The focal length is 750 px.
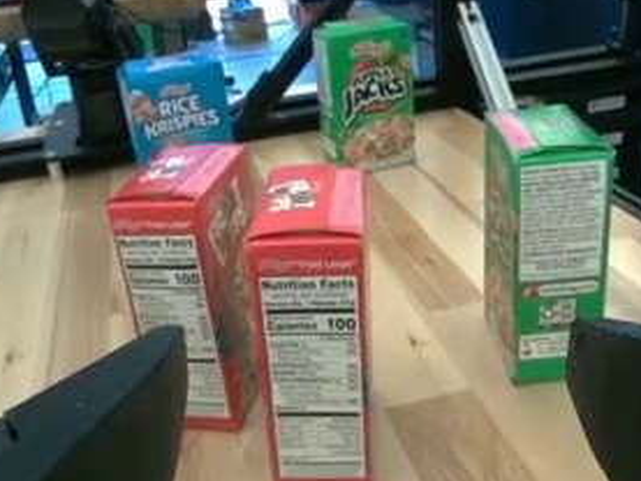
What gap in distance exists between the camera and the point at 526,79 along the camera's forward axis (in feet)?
2.630

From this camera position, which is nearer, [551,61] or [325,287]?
[325,287]

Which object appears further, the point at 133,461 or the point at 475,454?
the point at 475,454

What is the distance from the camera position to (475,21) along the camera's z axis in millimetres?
750

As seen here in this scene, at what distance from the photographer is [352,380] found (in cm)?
29.1

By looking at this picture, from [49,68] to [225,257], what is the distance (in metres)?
0.445

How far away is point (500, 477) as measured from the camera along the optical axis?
0.321 m

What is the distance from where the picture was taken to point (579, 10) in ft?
10.780

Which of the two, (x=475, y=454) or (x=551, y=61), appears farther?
(x=551, y=61)

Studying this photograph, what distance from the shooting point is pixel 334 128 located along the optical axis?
0.635 m

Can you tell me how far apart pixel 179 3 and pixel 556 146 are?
178.1cm

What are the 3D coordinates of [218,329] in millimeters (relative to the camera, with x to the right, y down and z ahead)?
(-46, 40, 338)

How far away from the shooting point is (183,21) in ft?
6.776

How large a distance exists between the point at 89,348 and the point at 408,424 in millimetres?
199

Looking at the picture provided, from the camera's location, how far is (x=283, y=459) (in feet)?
1.030

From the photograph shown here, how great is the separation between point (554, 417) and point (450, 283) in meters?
0.136

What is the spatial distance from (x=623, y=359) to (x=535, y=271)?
261mm

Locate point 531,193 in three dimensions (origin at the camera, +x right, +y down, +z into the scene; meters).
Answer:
(0.092, -0.021, 0.329)

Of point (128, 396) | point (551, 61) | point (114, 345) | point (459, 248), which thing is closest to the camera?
point (128, 396)

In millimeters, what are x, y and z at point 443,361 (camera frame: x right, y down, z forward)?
(64, 64, 398)

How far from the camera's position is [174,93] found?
54.7cm

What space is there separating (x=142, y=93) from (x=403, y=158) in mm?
238

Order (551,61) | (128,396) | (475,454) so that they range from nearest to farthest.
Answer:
(128,396) → (475,454) → (551,61)
